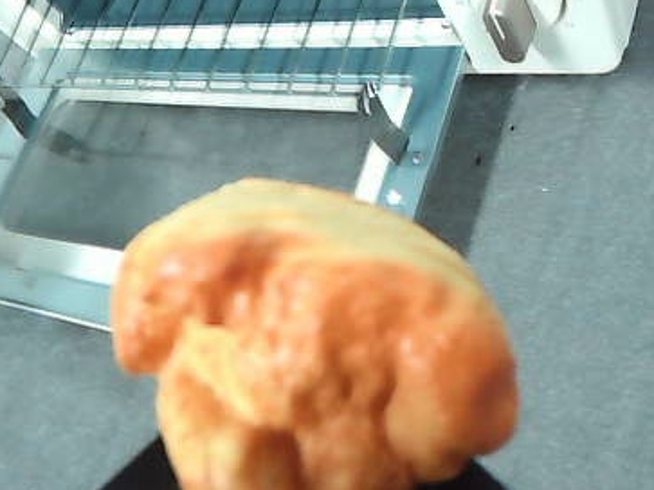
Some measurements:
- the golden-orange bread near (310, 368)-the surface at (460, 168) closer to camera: The golden-orange bread near (310, 368).
